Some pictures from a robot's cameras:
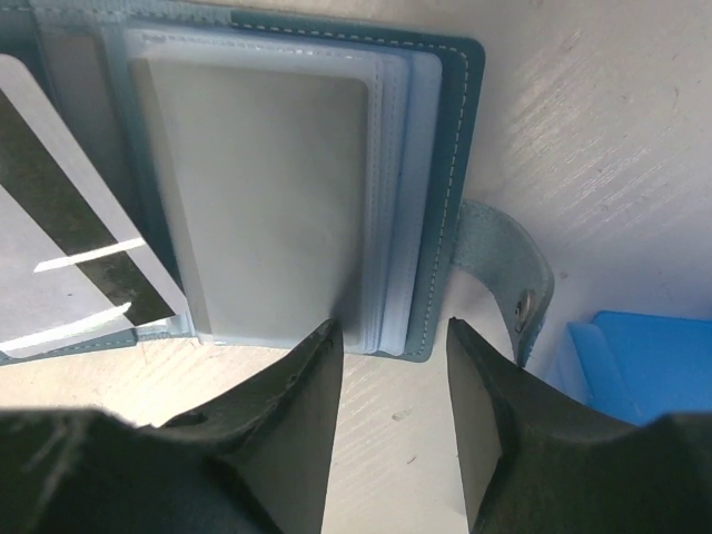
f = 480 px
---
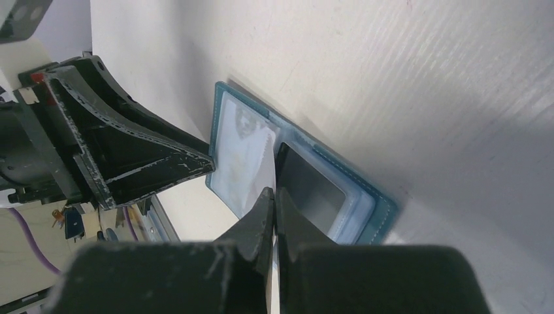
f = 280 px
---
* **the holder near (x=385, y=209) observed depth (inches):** 5.5
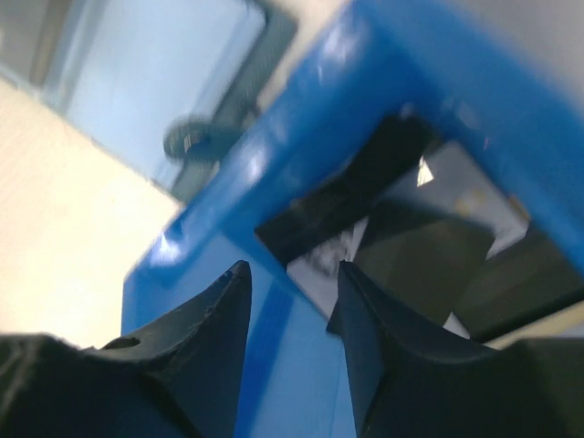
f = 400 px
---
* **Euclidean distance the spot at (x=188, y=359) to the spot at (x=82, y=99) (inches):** 6.5
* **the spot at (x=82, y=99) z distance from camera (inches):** 7.3
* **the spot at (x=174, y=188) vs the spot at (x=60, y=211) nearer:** spot at (x=174, y=188)
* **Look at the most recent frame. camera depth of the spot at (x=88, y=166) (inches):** 8.3
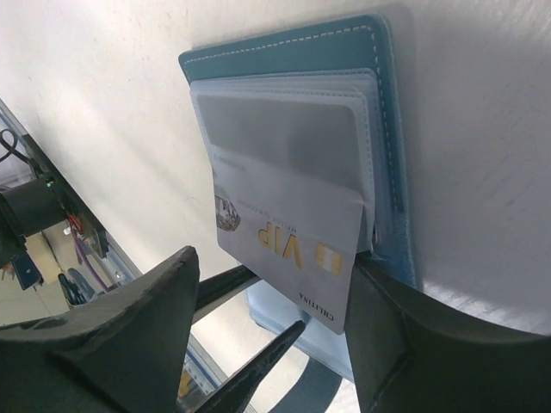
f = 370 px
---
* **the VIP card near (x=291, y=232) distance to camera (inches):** 5.7
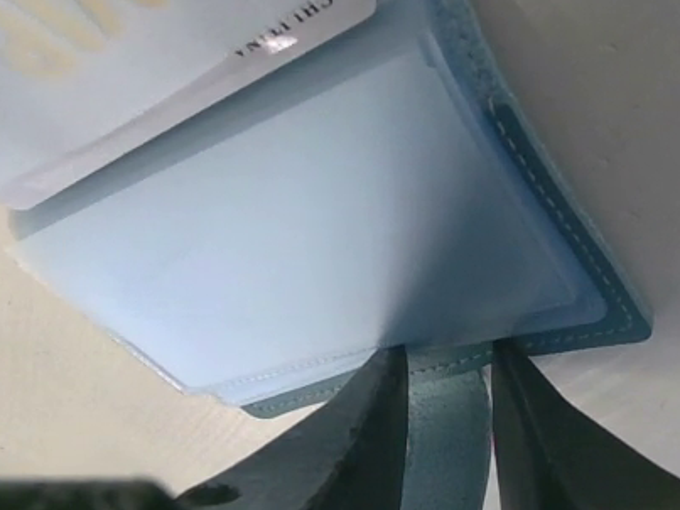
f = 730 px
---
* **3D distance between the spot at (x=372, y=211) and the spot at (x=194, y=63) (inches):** 1.4
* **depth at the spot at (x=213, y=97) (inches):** 4.7
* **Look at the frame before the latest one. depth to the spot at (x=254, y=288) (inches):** 7.9
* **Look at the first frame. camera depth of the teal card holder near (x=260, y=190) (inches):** 4.9
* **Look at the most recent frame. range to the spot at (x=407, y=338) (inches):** 5.8
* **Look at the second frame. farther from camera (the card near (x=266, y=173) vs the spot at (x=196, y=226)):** spot at (x=196, y=226)
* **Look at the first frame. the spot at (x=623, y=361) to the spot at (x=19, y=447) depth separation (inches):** 3.6
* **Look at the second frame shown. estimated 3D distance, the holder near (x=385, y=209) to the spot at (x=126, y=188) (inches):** 7.1
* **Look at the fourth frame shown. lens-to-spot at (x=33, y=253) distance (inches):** 33.5
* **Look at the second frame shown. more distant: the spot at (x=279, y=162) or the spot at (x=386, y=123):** spot at (x=279, y=162)
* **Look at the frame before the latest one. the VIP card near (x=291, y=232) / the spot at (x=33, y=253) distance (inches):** 35.9
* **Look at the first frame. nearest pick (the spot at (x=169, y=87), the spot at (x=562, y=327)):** spot at (x=169, y=87)
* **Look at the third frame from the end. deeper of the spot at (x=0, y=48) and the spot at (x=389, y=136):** spot at (x=0, y=48)
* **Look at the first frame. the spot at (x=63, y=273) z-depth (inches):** 5.4
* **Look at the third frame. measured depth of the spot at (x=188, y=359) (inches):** 2.6
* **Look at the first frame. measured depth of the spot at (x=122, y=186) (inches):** 5.1
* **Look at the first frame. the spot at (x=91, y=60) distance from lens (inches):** 4.3
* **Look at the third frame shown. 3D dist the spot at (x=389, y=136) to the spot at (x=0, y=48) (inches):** 7.1
